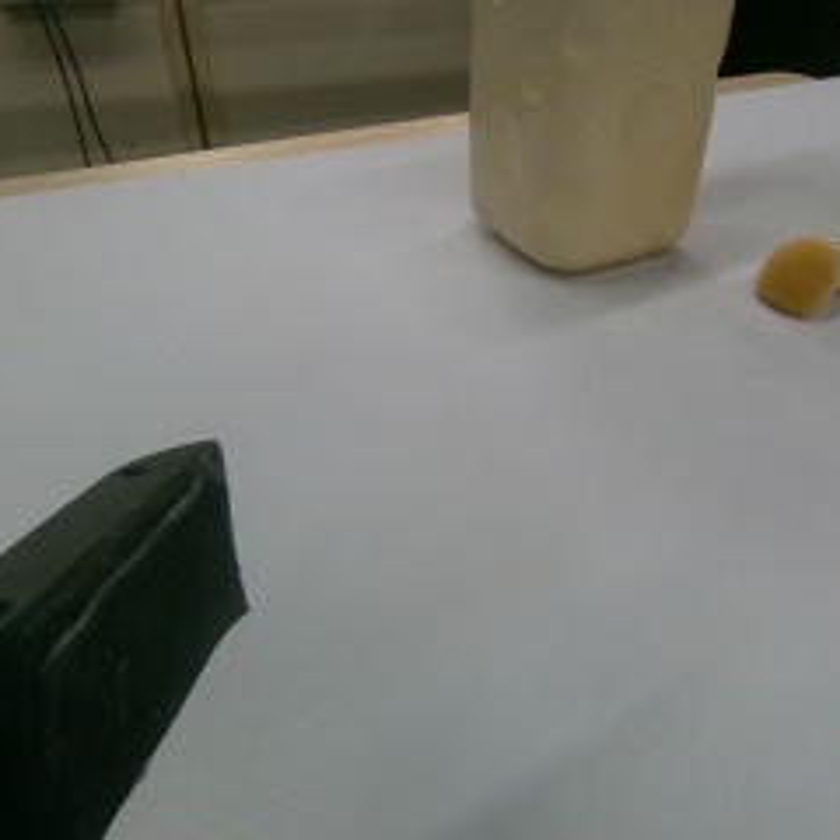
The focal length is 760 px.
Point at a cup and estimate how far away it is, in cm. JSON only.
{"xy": [600, 120], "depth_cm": 27.6}
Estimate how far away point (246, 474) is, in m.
0.216
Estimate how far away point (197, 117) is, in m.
1.378
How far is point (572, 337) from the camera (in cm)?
28.2
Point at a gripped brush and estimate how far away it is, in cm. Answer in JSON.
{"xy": [817, 274], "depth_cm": 29.2}
